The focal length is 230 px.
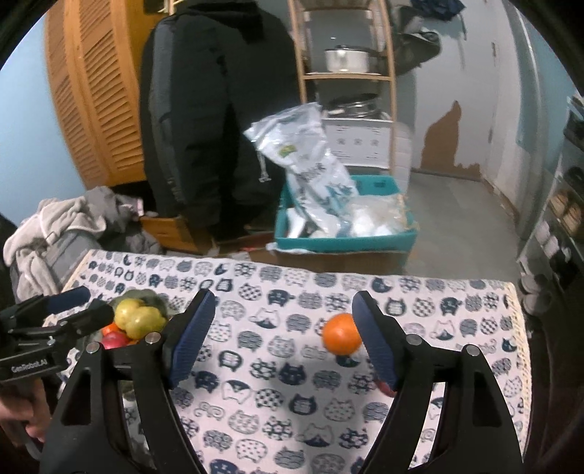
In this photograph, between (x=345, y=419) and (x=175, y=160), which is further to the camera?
(x=175, y=160)

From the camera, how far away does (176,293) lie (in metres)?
0.430

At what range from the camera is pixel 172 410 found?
0.043 metres

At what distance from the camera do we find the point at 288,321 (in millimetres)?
353

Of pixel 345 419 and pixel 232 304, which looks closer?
pixel 345 419

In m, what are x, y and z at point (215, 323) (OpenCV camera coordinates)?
(-0.112, 0.146, 0.345)

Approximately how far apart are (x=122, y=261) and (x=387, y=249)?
69.9 centimetres

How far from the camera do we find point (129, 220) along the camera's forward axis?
88.0 centimetres

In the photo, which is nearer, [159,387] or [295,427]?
[159,387]

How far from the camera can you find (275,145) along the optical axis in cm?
50.0

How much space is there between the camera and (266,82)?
0.530 m

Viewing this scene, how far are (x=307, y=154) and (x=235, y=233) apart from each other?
503 millimetres

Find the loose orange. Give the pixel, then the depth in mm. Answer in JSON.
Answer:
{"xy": [341, 334], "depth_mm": 280}

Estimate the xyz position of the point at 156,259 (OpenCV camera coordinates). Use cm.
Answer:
(-31.0, 5.8, 49.2)

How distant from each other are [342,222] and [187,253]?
79.0 centimetres

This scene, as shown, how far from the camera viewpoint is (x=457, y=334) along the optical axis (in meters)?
0.267

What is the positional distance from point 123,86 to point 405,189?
4.406 ft

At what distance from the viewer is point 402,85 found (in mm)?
712
